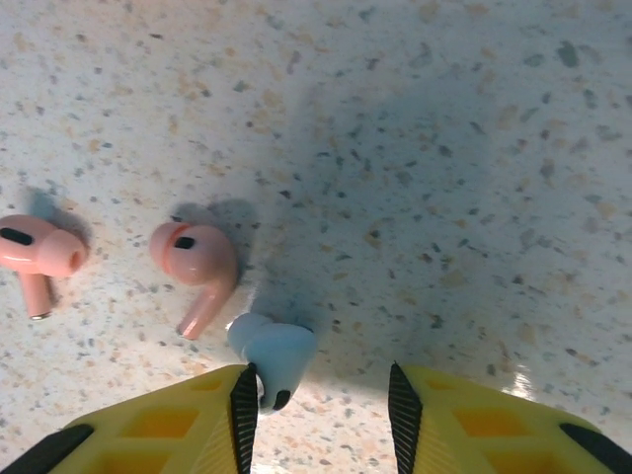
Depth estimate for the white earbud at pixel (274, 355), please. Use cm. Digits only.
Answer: 9.0
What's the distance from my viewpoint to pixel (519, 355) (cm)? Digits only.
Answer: 8.8
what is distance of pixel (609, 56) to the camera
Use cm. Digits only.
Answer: 7.1
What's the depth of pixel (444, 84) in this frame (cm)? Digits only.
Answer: 7.9
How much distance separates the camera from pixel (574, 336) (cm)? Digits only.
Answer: 8.4
